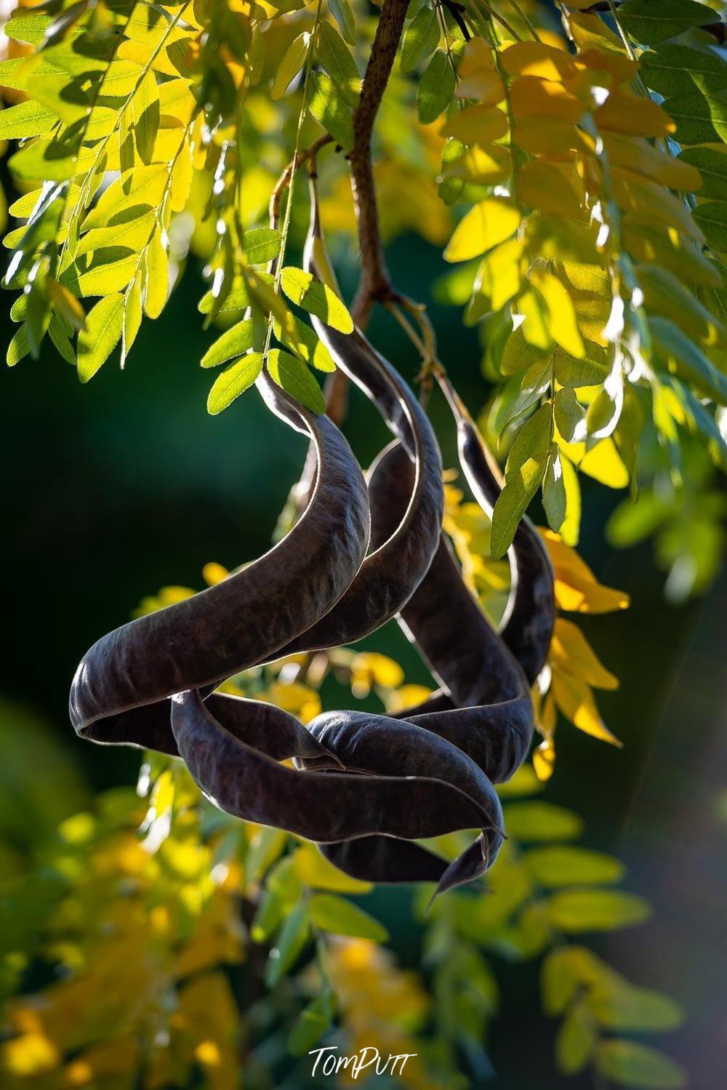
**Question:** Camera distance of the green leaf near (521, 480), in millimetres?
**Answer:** roughly 399 mm

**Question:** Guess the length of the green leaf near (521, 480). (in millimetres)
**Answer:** roughly 44 mm

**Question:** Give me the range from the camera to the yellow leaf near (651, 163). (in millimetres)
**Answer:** roughly 362 mm

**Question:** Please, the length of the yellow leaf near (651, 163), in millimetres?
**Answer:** roughly 26 mm

